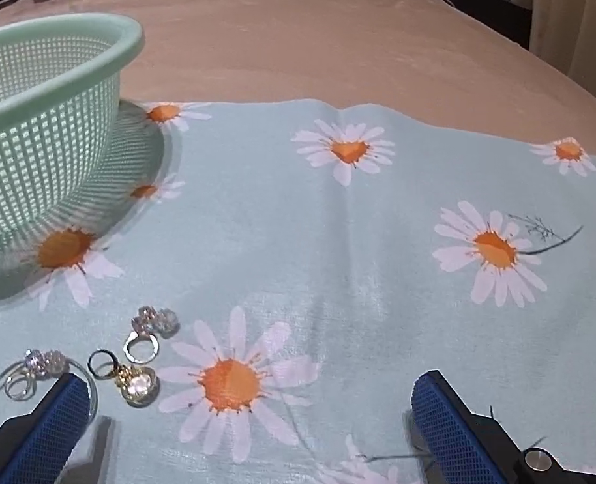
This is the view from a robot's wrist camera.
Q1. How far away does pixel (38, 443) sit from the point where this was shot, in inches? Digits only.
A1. 2.7

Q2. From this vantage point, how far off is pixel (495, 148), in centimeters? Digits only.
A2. 24.6

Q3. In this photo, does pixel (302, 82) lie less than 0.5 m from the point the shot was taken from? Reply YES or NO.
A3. YES.

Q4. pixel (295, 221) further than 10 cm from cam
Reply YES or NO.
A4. YES.

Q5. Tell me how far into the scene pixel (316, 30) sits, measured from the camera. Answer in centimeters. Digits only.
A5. 44.9

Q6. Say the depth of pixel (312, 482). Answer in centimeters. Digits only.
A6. 10.2

